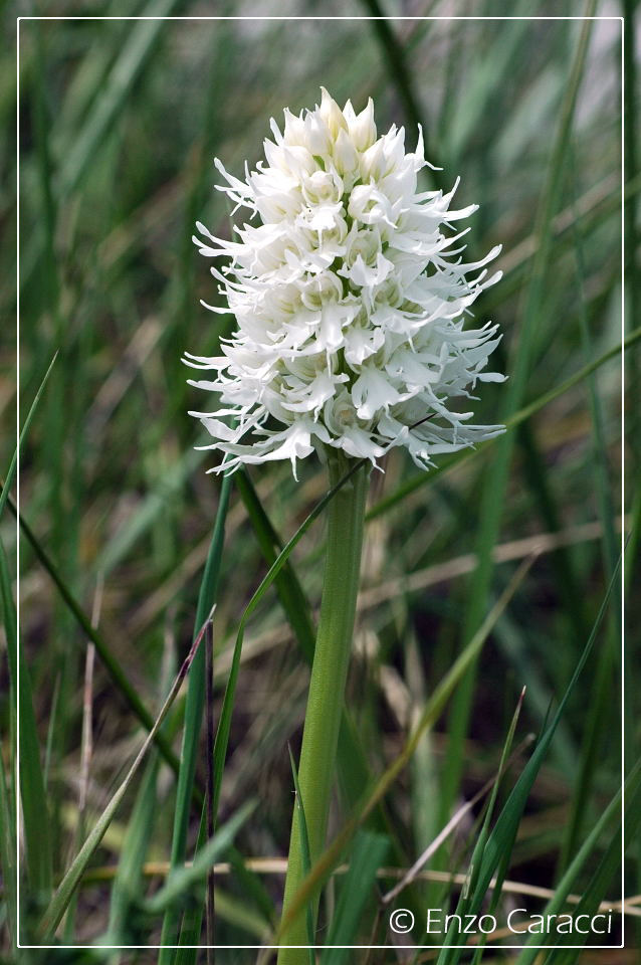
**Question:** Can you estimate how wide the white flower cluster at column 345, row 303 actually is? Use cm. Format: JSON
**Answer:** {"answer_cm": 5.0}

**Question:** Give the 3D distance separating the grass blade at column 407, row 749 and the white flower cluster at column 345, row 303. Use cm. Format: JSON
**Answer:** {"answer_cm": 7.4}

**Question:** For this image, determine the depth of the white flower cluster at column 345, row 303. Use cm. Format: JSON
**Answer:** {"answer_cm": 22.0}

